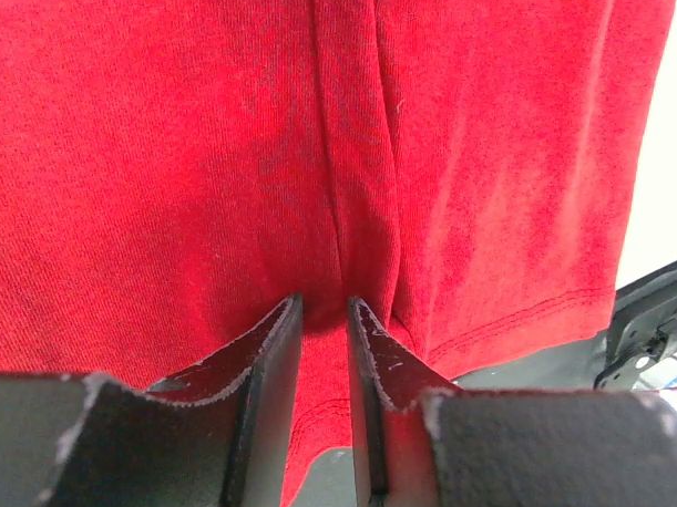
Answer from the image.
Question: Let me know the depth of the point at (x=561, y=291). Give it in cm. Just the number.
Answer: 21.4

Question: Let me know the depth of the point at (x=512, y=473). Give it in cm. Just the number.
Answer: 3.1

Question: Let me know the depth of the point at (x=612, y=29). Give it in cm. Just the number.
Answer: 15.4

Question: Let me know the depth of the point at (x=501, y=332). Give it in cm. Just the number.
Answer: 20.9

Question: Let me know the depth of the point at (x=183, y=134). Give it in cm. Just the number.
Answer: 11.6

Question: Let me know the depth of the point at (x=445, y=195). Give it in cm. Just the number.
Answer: 15.6

